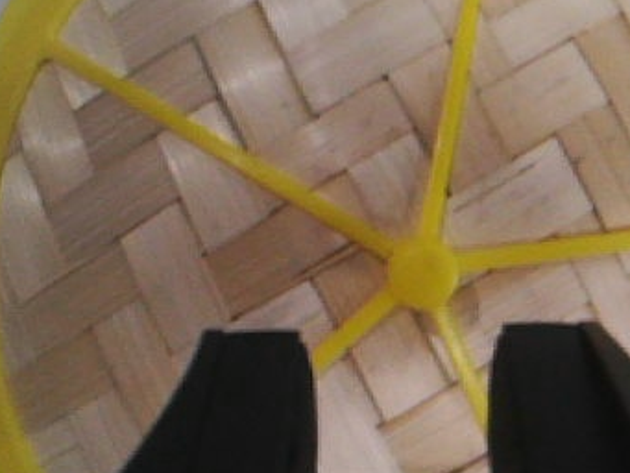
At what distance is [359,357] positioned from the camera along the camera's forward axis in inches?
7.69

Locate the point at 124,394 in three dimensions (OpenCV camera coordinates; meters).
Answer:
(-0.041, 0.034, 0.208)

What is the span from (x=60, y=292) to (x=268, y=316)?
0.05 m

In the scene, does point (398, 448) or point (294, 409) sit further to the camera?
point (398, 448)

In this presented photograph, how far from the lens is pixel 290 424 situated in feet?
0.31

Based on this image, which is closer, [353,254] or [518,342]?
[518,342]

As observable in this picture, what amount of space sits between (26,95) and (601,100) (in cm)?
13.0

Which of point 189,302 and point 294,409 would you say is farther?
point 189,302

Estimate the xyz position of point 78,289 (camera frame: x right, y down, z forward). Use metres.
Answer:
(-0.052, 0.011, 0.209)

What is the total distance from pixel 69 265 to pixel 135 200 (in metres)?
0.02

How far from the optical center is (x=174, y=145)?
201 millimetres

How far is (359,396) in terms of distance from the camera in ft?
0.65

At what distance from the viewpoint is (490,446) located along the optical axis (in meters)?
0.11

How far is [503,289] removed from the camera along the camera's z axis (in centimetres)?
19.3

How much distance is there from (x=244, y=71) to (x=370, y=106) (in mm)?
29

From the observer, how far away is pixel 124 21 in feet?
0.68

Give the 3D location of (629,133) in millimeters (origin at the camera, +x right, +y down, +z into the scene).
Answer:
(70, -23, 197)

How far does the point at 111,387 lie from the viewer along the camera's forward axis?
209 millimetres

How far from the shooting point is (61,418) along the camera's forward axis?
0.702ft

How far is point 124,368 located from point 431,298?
0.228 feet

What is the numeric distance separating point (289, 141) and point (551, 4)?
0.07 metres
